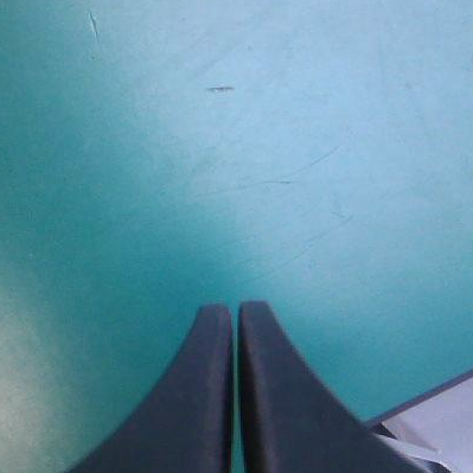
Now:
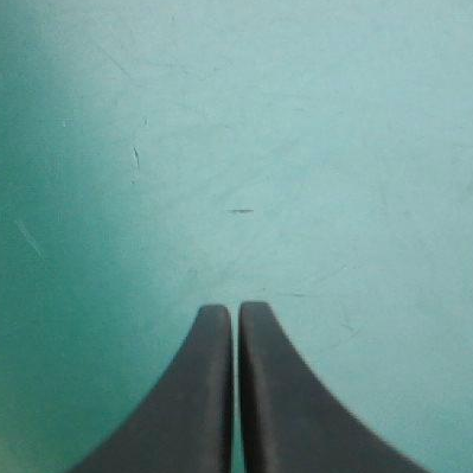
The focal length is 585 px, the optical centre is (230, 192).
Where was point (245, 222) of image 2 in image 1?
[225, 101]
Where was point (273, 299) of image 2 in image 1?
[257, 188]
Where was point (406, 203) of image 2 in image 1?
[407, 73]
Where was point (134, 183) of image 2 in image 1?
[94, 57]
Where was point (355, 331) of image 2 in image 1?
[345, 217]
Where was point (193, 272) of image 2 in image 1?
[169, 160]
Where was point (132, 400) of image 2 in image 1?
[110, 296]
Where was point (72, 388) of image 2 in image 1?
[46, 287]
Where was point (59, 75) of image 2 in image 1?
out of view
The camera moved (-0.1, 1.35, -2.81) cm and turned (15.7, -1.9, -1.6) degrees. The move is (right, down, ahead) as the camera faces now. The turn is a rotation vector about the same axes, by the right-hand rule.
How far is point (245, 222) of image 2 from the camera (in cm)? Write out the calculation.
In image 1: (225, 101)
Lens distortion: small
Corrected for the turn = (225, 101) rotated by (-15.7, 1.9, 1.6) degrees = (245, 263)
Parallax in y = 263 - 222 = 41 px
Pixels from centre = 263 - 192 = 71 px
Depth = (focal length · move down - pixels from centre · move ahead) / parallax = (585 · 1.35 - 71 · (-2.81)) / 41 = (789.75 - (-199.51)) / 41 = 989.26 / 41 = 24.1 cm
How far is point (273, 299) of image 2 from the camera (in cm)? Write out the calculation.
In image 1: (257, 188)
Lens distortion: small
Corrected for the turn = (257, 188) rotated by (-15.7, 1.9, 1.6) degrees = (276, 353)
Parallax in y = 353 - 299 = 54 px
Pixels from centre = 353 - 192 = 161 px
Depth = (focal length · move down - pixels from centre · move ahead) / parallax = (585 · 1.35 - 161 · (-2.81)) / 54 = (789.75 - (-452.41)) / 54 = 1242.16 / 54 = 23.0 cm
